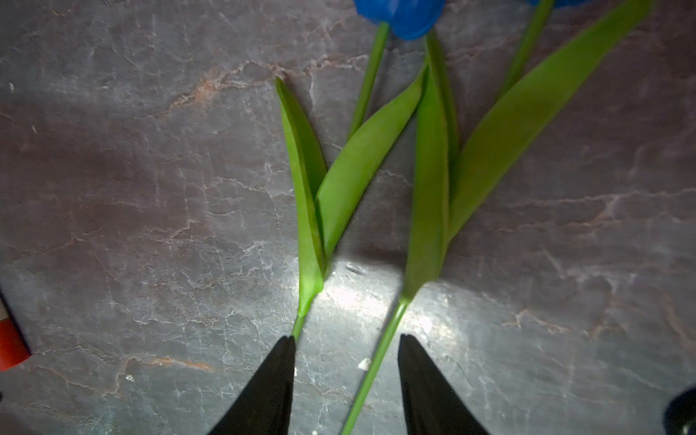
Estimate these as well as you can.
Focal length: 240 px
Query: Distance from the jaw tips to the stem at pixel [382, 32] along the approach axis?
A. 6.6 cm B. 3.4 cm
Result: A.
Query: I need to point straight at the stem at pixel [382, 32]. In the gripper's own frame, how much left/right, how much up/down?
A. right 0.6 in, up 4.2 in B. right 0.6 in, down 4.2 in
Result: A.
